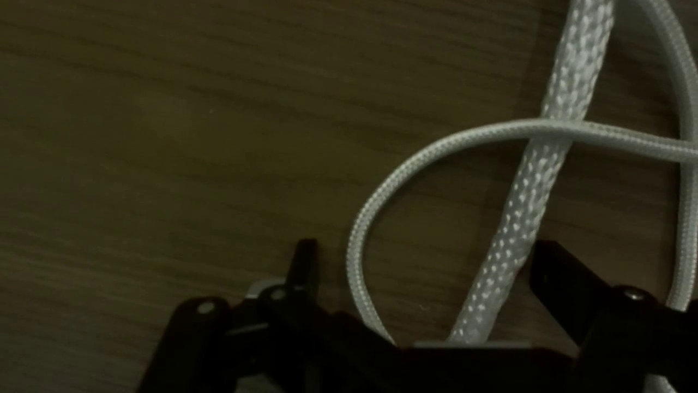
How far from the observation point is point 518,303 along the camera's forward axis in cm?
16.7

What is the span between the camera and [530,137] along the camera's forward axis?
138mm

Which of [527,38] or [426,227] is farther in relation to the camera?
[426,227]

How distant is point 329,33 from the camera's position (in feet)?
0.446

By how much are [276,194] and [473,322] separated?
0.306ft

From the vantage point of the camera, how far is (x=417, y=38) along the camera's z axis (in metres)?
0.136

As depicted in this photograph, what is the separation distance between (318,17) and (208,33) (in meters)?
0.038

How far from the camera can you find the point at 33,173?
5.90 inches

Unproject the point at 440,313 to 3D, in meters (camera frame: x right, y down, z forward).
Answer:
(0.038, 0.048, 0.168)

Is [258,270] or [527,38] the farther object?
[258,270]

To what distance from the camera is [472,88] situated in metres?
0.141

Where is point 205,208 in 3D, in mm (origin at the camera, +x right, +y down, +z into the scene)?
(-56, 4, 154)

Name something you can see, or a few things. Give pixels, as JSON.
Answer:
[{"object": "thin white cord", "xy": [355, 260]}, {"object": "thick white braided rope", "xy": [526, 213]}]

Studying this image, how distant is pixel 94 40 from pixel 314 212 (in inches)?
3.80

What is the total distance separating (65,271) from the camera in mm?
161

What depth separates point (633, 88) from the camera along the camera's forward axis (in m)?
0.140

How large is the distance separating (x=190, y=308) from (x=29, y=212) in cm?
9.8
